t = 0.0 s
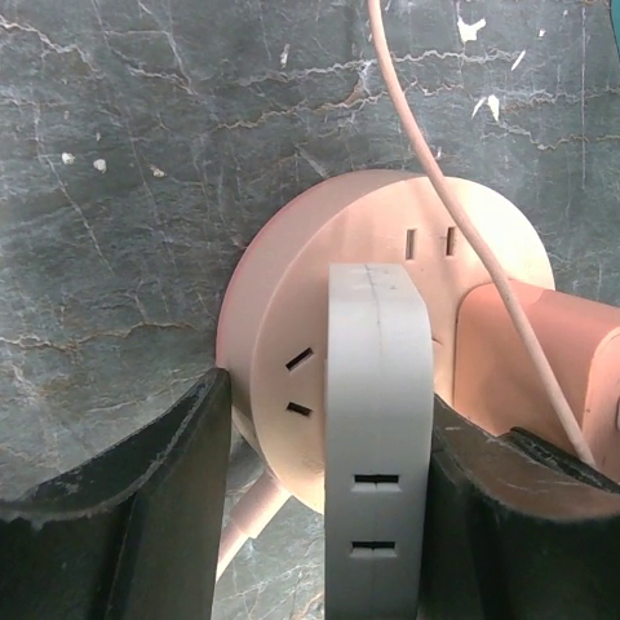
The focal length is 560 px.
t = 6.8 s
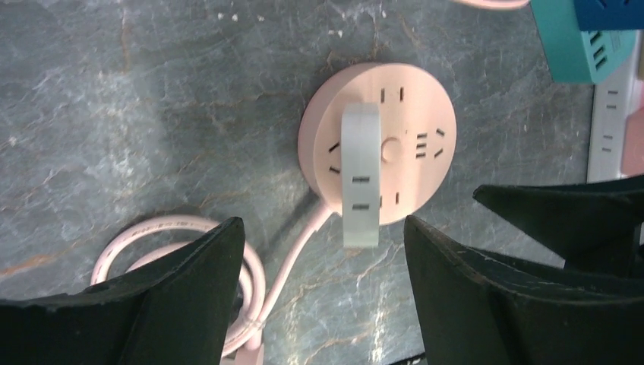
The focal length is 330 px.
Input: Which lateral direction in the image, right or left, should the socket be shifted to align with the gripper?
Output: left
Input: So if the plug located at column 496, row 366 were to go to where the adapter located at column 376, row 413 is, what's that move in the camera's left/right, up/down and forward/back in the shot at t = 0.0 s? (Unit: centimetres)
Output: left: 3.6 cm / down: 0.2 cm / back: 5.4 cm
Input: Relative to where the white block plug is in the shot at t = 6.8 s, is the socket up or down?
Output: up
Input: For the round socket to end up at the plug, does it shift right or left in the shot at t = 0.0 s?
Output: right
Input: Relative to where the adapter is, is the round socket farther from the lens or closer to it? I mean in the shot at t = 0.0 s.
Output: farther
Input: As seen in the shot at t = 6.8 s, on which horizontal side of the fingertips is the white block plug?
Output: right
